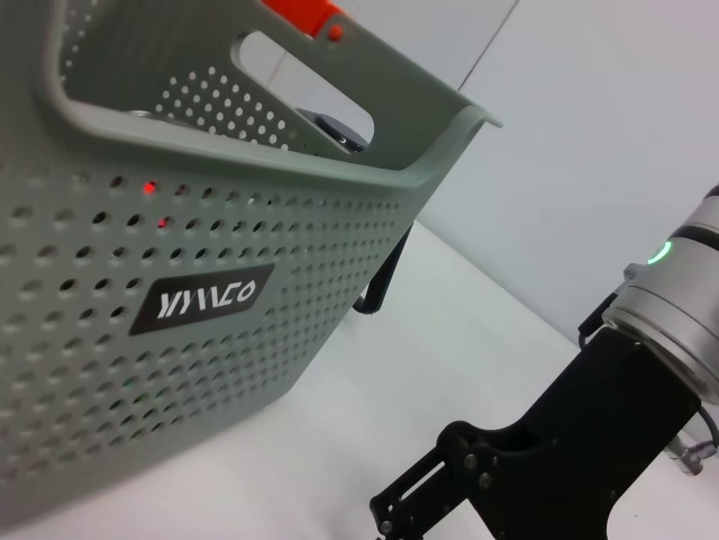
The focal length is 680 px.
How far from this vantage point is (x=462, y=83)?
94.1cm

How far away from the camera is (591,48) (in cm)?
85.9

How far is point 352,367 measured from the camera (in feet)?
1.565

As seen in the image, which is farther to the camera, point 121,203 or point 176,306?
point 176,306

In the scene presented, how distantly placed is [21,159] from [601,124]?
83.3cm

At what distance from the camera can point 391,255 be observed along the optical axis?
49.6cm

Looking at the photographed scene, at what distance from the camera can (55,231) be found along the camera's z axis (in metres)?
0.158

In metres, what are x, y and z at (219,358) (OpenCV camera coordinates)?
(-0.051, 0.032, 0.262)

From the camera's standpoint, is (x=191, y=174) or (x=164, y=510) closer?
(x=191, y=174)

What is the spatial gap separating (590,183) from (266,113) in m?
0.573

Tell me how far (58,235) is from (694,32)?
0.842 m

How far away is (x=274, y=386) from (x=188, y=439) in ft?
0.200

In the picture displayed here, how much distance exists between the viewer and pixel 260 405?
34.8 centimetres

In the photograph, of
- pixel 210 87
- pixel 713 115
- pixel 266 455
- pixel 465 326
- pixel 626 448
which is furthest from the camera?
pixel 713 115

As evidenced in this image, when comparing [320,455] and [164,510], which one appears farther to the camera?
[320,455]

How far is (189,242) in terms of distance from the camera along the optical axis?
0.645 feet

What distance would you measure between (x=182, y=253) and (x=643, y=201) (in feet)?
2.531

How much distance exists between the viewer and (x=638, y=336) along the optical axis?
273mm

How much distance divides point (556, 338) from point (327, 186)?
69.2 centimetres

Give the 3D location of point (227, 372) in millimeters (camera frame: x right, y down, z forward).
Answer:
(-50, 39, 276)

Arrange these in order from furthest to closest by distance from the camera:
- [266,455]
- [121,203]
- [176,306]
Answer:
[266,455]
[176,306]
[121,203]

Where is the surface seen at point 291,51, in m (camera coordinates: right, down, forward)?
(-0.037, -0.136, 0.417)

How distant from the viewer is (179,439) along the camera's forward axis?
0.288m
